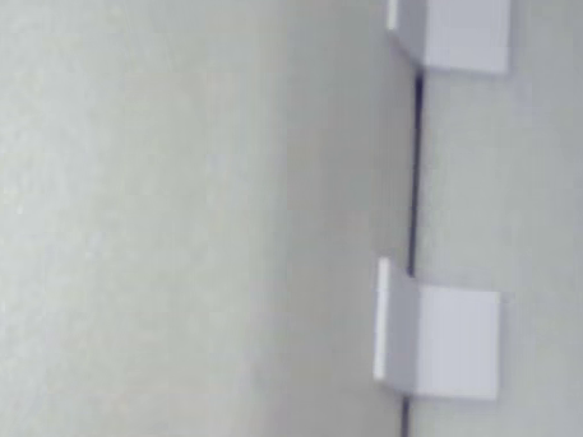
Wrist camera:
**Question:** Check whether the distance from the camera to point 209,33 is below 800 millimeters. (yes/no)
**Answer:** Yes.

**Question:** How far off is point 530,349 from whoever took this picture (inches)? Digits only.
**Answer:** 25.0

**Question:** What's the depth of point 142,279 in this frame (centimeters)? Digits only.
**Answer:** 46.3

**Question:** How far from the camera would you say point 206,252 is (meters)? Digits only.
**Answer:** 0.491

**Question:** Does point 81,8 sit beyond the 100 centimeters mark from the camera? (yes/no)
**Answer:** No.

